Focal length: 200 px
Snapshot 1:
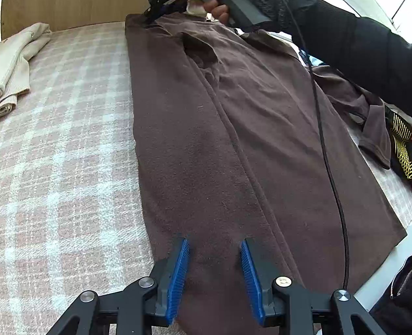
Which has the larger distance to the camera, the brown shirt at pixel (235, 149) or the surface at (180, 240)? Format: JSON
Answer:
{"answer": "brown shirt at pixel (235, 149)"}
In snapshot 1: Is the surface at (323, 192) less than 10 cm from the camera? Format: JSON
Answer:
{"answer": false}
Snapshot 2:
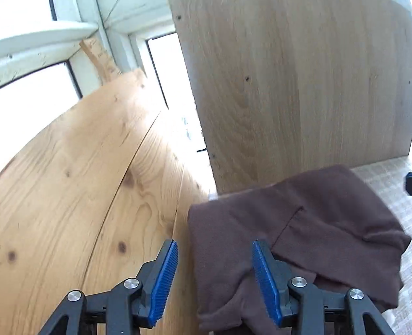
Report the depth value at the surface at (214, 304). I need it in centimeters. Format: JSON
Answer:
{"answer_cm": 15.1}
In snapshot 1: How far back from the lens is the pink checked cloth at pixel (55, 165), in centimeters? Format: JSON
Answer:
{"answer_cm": 12.4}
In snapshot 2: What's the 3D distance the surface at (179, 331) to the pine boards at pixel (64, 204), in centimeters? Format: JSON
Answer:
{"answer_cm": 15.7}
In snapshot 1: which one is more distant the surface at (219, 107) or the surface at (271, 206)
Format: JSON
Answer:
{"answer": "surface at (219, 107)"}
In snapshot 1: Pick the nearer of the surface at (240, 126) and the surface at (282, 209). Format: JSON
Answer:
{"answer": "surface at (282, 209)"}
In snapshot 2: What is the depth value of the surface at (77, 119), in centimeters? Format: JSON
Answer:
{"answer_cm": 14.4}
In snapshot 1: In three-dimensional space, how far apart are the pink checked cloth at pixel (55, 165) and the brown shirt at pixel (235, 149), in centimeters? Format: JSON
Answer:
{"answer_cm": 14.5}
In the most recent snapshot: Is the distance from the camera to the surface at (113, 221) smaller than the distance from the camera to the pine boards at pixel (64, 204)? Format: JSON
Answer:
{"answer": false}
